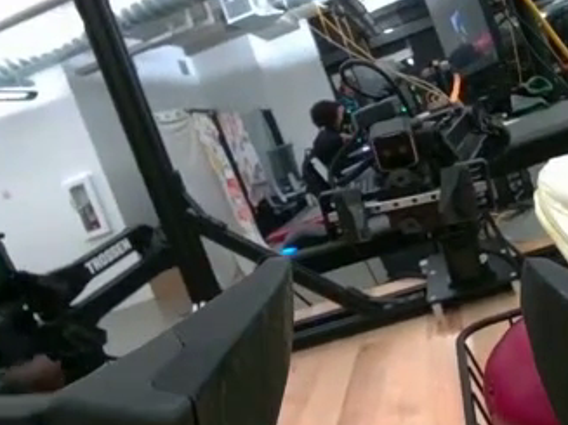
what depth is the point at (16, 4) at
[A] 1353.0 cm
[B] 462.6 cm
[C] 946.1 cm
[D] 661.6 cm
B
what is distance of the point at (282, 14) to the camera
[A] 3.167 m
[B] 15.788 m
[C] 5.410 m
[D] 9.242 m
C
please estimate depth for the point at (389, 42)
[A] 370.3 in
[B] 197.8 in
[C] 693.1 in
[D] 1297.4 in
B
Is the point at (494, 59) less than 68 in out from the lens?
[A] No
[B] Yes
B
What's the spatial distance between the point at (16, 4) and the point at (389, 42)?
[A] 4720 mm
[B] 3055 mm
B
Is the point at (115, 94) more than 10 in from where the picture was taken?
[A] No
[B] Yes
B
